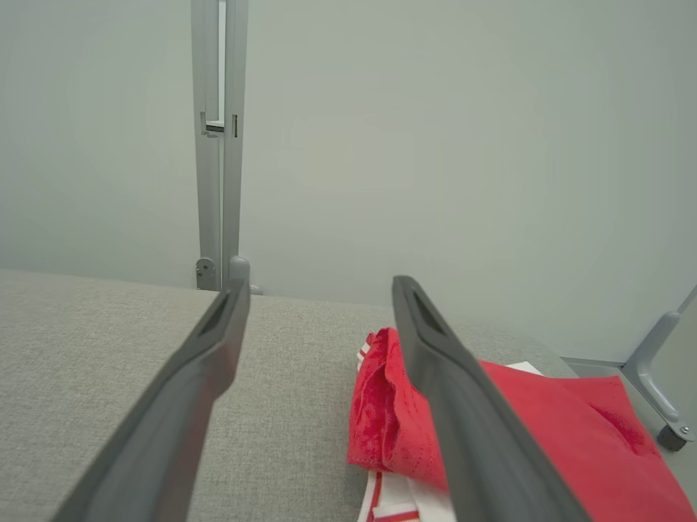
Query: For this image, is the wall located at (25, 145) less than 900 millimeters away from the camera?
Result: Yes
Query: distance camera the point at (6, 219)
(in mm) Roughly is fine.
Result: The point at (6, 219) sits about 577 millimeters away.
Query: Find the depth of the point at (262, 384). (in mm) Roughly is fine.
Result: Around 280 millimeters.
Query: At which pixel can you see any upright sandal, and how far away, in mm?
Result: I don't see any upright sandal in this image.
